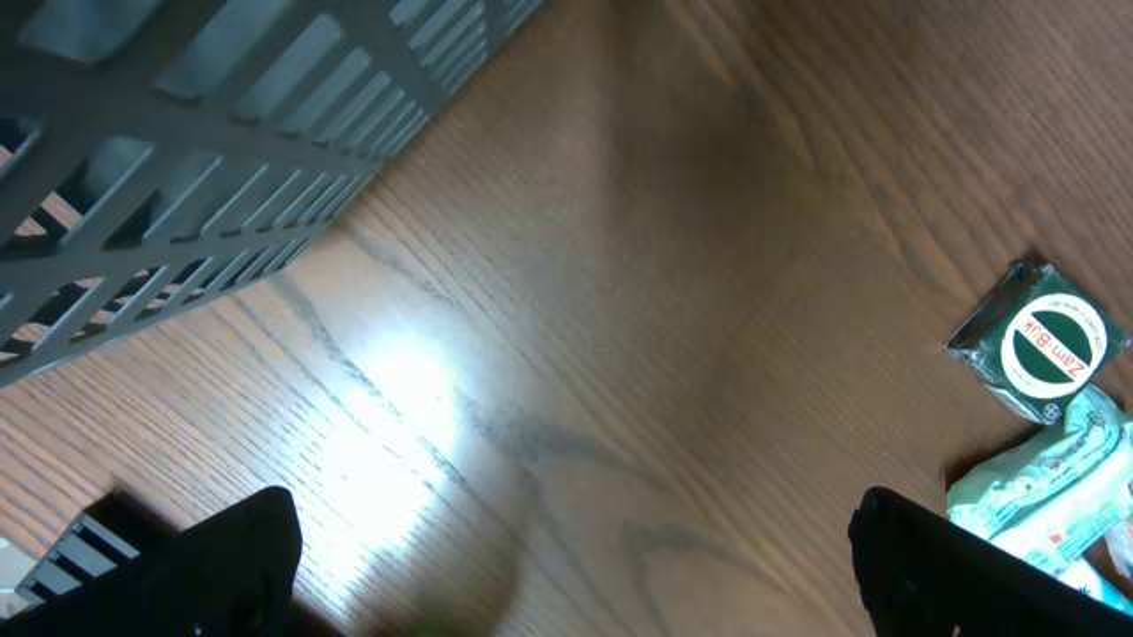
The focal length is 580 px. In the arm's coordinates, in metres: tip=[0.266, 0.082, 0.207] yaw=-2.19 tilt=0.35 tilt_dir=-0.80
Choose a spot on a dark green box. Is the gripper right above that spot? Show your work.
Dark green box: at (1036, 338)
Spot straight below the gripper: (541, 336)
Gap right in the image: about 0.257 m
Gap up in the image: about 0.004 m
Image right, in the arm's axes = (cos(yaw), sin(yaw)) = (cos(-2.19), sin(-2.19)) = (-0.580, -0.814)
Image up, in the arm's axes = (-sin(yaw), cos(yaw)) = (0.814, -0.580)
Move = gap right * image right + gap up * image up = 0.257 * (-0.580, -0.814) + 0.004 * (0.814, -0.580) = (-0.146, -0.212) m
Target = tip + move = (0.266, 0.082) + (-0.146, -0.212) = (0.120, -0.130) m
Length of the move = sqrt((-0.146)^2 + (-0.212)^2) = 0.257 m
Lined up (within 0.02 m)? 0.257 >= 0.02, so no
